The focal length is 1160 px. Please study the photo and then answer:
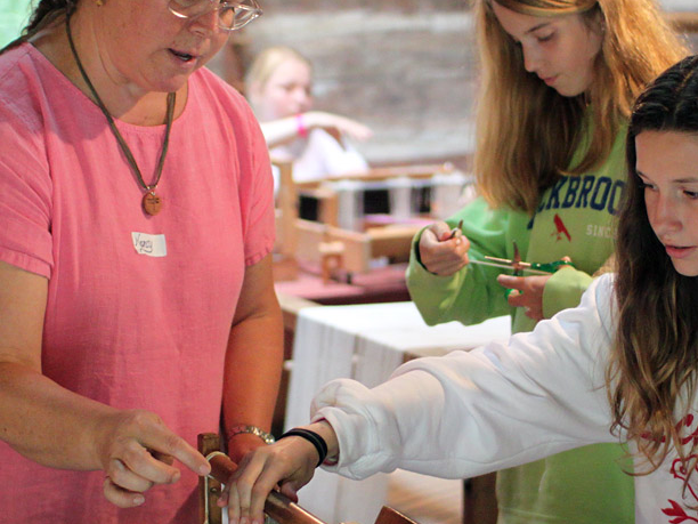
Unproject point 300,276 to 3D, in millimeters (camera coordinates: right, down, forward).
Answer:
(-184, 57, 4448)

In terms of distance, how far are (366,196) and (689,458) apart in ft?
11.0

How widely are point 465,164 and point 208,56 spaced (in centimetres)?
494

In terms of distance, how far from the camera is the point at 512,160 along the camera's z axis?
6.35ft

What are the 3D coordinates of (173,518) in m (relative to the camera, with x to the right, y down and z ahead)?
(-0.23, 0.34, 1.54)

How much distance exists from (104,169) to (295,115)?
14.6ft

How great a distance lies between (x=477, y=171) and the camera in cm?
204

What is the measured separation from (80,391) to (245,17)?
1.65 ft

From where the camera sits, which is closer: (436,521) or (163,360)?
(163,360)

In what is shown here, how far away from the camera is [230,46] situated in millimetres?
5823

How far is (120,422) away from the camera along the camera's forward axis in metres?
1.19

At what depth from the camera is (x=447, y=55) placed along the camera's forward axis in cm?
629

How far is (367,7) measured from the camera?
613cm

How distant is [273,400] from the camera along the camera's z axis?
1614 mm

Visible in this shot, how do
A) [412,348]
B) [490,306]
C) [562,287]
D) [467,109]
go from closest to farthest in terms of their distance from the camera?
[562,287]
[490,306]
[412,348]
[467,109]

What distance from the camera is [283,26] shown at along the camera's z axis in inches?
234

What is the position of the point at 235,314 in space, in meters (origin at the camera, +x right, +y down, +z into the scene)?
(-0.16, 0.07, 1.65)

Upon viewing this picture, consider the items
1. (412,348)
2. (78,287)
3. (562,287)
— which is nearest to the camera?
(78,287)

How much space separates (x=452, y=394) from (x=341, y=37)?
4.79 m

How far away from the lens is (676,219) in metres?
1.33

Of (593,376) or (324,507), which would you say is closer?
(593,376)

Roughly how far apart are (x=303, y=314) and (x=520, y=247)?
3.91ft

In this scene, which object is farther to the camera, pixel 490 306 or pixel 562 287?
pixel 490 306
